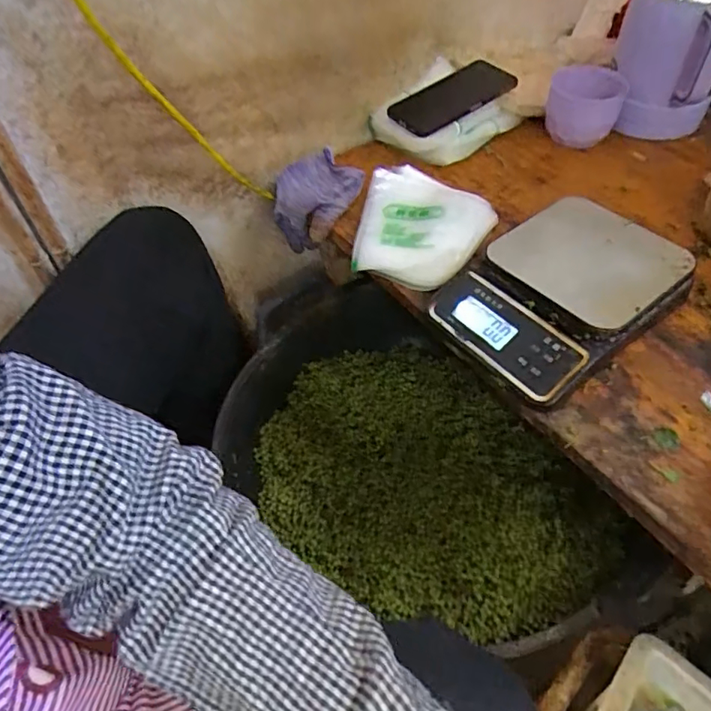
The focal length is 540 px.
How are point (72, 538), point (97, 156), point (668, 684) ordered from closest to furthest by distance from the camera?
point (72, 538), point (668, 684), point (97, 156)

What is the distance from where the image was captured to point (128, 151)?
1.918 feet

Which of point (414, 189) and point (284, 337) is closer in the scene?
point (414, 189)

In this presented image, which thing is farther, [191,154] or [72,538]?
[191,154]

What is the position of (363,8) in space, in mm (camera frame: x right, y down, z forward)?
(9, -418, 655)

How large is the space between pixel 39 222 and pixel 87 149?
0.291 ft

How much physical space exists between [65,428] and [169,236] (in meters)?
0.400

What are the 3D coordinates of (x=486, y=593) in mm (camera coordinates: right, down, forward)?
(118, 215, 492)

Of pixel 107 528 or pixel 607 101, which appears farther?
pixel 607 101

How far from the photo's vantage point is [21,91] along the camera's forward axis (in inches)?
19.25

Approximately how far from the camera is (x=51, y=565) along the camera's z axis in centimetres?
25.7

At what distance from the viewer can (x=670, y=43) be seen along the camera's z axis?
70.0 centimetres

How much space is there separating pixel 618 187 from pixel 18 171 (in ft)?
2.130

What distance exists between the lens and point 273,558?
29.3 cm

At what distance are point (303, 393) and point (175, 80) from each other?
0.380 meters

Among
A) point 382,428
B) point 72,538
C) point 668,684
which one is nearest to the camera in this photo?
point 72,538

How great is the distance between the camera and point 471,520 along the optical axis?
0.574 m

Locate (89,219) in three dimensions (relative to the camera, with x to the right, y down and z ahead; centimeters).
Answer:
(-28.8, -14.8, 59.0)

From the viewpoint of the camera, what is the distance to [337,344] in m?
0.749

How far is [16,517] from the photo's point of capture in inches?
9.20

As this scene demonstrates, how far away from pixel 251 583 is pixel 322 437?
41.0cm

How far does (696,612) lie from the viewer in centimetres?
76.8

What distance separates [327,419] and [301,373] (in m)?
0.078
